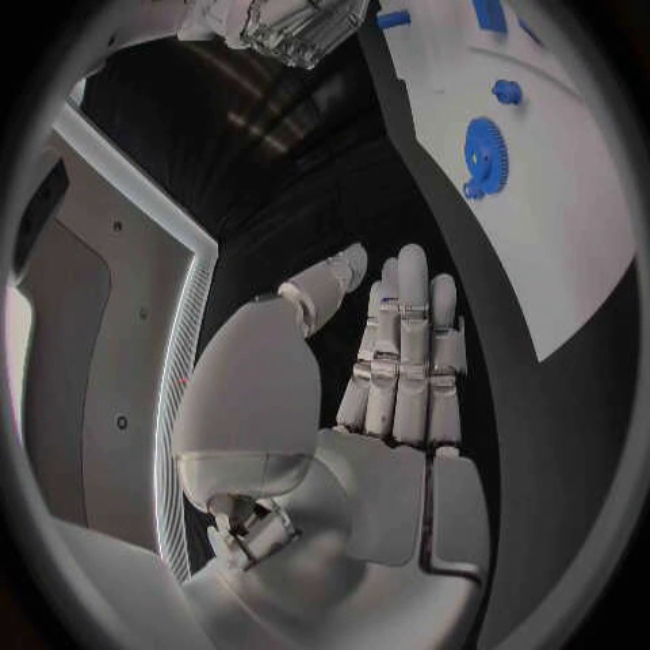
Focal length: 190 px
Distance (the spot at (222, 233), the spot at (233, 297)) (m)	0.801
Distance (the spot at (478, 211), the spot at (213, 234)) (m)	2.077
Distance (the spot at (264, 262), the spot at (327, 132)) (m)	0.763
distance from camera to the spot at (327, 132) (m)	0.882
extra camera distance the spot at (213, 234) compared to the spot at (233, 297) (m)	0.387
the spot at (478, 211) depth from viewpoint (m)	0.163
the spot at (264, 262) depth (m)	1.103
